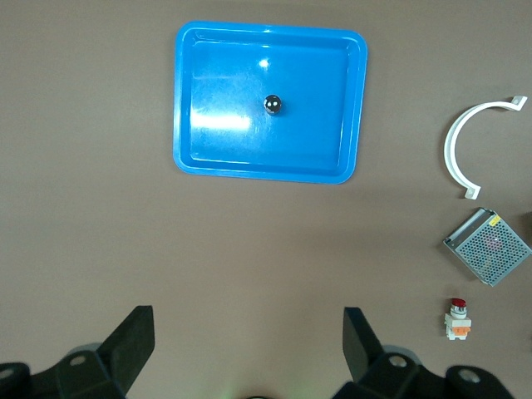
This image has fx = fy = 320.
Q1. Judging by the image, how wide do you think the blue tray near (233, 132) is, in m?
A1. roughly 0.334m

